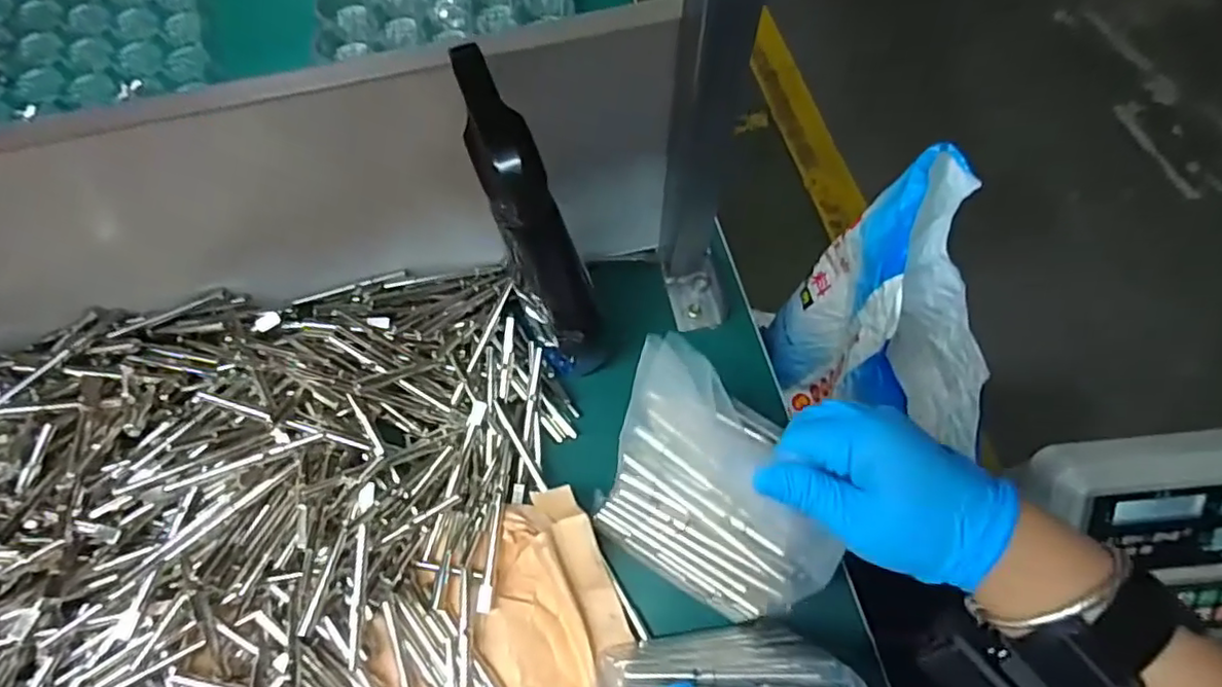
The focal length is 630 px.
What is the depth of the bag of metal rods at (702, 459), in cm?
36.1
